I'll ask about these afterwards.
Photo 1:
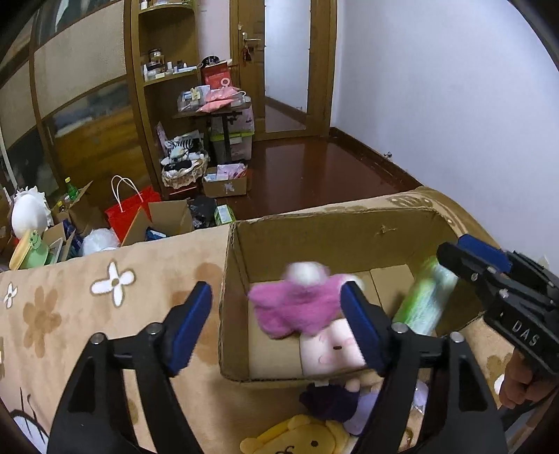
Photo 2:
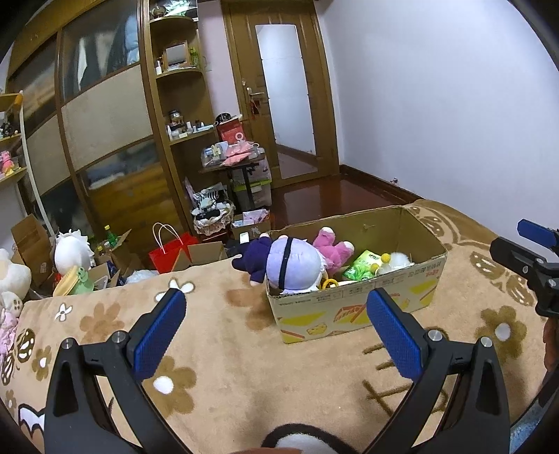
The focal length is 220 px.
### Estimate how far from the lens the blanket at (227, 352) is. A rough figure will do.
Around 276 mm.

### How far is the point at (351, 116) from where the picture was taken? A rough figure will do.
The depth is 1745 mm.

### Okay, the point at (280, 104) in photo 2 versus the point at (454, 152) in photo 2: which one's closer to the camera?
Looks like the point at (454, 152) in photo 2.

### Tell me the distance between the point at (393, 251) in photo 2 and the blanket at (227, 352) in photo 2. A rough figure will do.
They're about 347 mm apart.

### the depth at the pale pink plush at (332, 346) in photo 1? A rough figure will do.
About 165 mm from the camera.

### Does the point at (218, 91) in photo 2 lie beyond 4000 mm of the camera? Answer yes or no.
no

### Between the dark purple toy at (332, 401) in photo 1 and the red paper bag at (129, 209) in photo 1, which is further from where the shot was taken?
The red paper bag, by depth.

